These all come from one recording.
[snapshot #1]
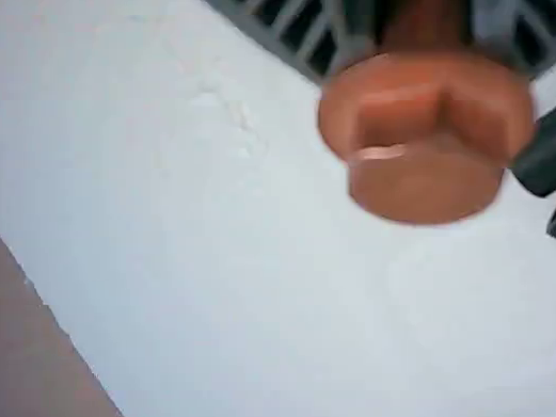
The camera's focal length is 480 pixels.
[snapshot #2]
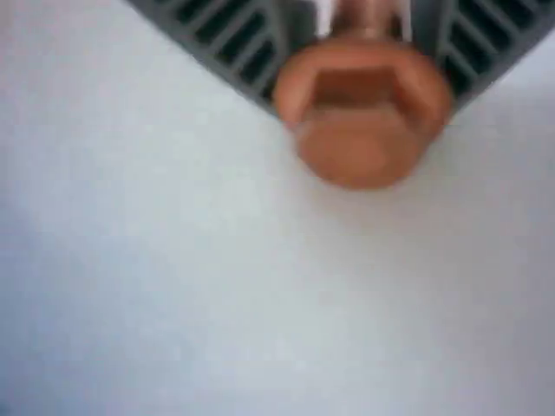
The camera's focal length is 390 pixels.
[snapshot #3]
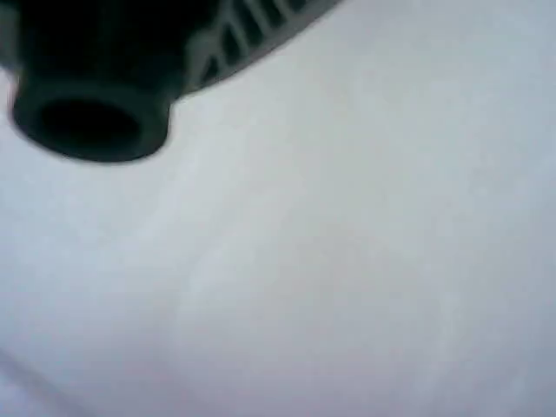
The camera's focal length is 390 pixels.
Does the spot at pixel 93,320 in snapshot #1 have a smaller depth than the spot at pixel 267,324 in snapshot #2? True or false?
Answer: false
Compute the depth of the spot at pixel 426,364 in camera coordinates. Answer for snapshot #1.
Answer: 0.257 metres
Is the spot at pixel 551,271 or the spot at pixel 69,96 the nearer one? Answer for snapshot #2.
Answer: the spot at pixel 69,96
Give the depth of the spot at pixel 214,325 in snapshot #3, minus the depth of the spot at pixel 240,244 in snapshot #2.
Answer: 0.090 metres
